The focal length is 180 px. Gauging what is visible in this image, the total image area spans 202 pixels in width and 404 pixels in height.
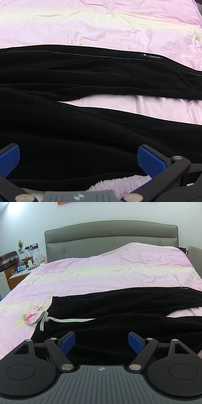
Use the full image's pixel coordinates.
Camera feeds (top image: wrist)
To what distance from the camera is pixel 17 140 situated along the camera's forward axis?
0.309 meters

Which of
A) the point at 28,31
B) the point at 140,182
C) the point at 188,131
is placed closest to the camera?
the point at 140,182

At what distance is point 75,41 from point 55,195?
0.618m

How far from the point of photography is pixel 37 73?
452 millimetres

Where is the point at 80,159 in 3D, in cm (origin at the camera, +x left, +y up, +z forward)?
(3.4, -9.9, 29.9)

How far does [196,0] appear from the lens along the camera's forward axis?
1.344 meters

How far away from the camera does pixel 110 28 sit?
0.723m

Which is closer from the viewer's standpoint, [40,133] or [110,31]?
[40,133]

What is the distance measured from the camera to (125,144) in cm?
32.1

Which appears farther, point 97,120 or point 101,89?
point 101,89

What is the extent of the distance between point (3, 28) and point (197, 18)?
106.0 centimetres

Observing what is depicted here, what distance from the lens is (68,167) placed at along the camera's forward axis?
291mm

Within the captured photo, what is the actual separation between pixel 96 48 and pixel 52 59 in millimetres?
151

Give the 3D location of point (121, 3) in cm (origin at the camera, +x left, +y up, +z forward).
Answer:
(-12.8, 55.6, 93.9)

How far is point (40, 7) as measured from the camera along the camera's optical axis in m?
0.854

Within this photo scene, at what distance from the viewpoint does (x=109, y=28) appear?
0.717 metres

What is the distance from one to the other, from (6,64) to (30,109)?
0.227 meters

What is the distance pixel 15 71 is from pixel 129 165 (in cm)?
36.3

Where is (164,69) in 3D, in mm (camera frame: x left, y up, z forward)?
(-198, 98, 542)

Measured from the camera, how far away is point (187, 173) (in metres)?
0.082

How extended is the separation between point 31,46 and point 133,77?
0.337m

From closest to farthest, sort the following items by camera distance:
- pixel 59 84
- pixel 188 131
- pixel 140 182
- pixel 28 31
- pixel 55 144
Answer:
pixel 140 182 < pixel 55 144 < pixel 188 131 < pixel 59 84 < pixel 28 31
